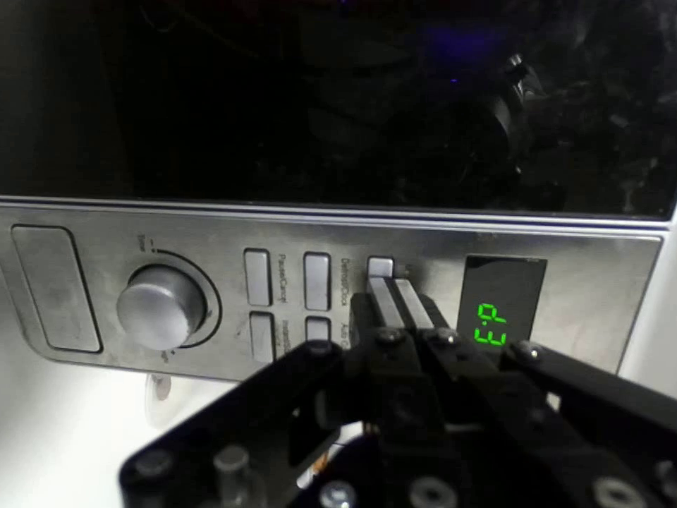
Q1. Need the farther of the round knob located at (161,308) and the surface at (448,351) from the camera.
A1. round knob located at (161,308)

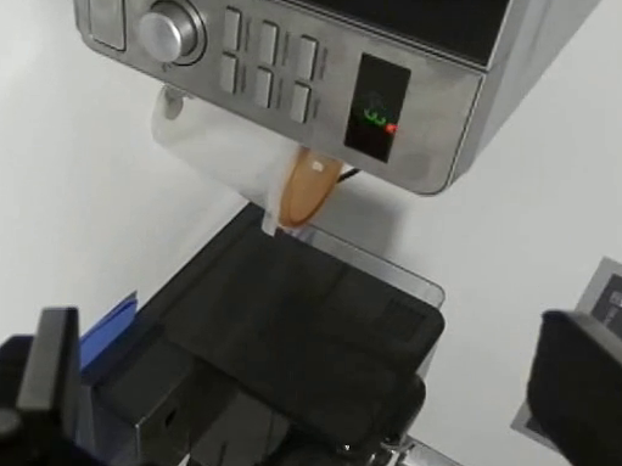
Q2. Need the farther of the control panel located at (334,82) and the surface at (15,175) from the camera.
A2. surface at (15,175)

